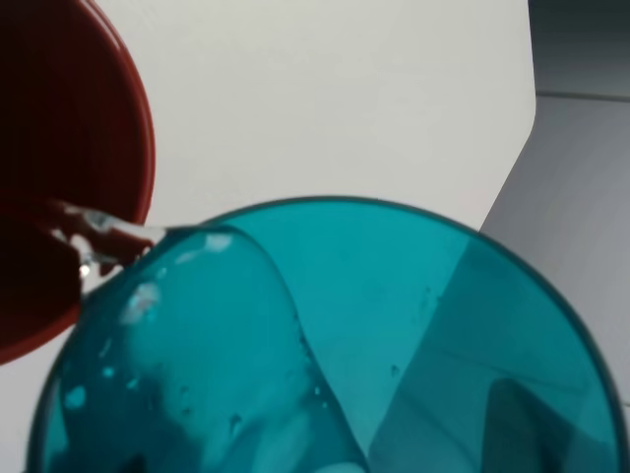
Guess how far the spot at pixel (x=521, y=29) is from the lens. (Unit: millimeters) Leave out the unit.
488
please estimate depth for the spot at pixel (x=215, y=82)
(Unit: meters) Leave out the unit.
0.252
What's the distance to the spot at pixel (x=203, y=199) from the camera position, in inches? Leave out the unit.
10.2
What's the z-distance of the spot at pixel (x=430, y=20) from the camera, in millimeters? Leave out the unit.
377
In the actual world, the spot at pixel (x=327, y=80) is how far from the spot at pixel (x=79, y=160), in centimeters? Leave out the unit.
18.1
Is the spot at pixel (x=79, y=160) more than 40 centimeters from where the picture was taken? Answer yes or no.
No
